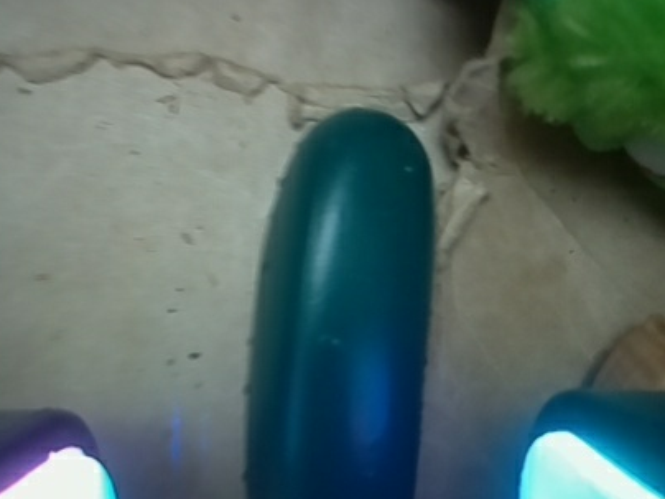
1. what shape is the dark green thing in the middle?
long with a rounded end
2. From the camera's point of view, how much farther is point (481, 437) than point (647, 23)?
1.2 inches
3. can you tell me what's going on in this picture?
a shiny dark green object sits in the middle of a worn, pale surface with a ragged tear running across it. there's something fuzzy and bright green in the top right corner, and part of a brown ridged thing at the right edge. glowing light shows on the gripper at the bottom corners.
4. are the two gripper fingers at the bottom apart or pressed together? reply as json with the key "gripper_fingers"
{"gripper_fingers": "apart"}
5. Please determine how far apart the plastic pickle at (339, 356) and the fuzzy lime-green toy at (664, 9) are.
2.2 inches
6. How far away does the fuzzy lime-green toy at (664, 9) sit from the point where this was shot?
2.3 inches
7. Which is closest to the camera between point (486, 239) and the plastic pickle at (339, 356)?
The plastic pickle at (339, 356)
